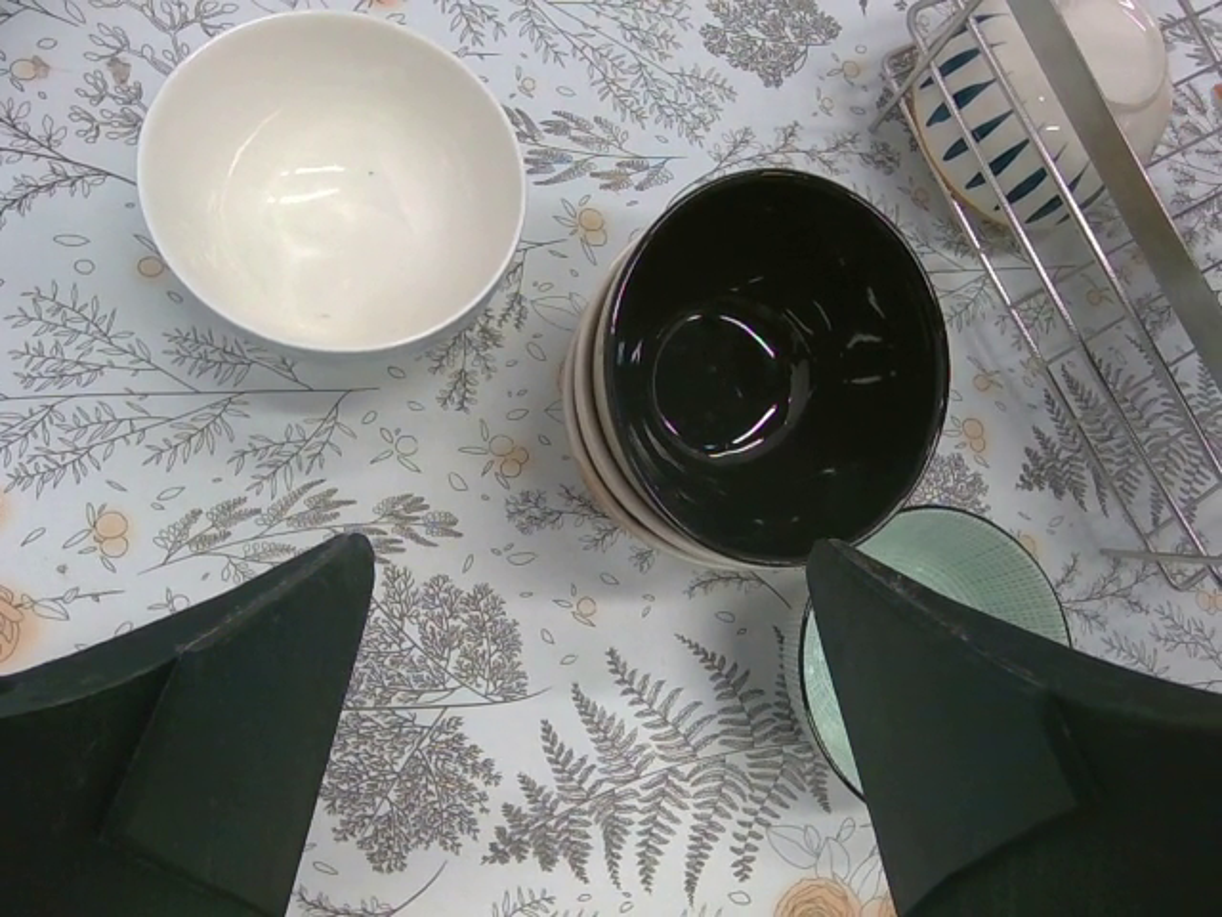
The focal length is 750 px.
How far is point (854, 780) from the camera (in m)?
0.250
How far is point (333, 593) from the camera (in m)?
0.130
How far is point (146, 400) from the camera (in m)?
0.272
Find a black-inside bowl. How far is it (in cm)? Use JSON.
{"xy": [778, 362], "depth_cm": 25.8}
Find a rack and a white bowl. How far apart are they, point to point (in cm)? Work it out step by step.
Rack: pixel (1142, 402), depth ≈ 37.6 cm
White bowl: pixel (333, 182), depth ≈ 27.8 cm
Gap across the image ≈ 38.3 cm
Depth gap = 37.6 − 27.8 = 9.8 cm
Total distance = √(gap across the image² + depth gap²) = √(38.3² + 9.8²) = 39.5 cm
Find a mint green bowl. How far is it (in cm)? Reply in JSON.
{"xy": [948, 549], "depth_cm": 28.7}
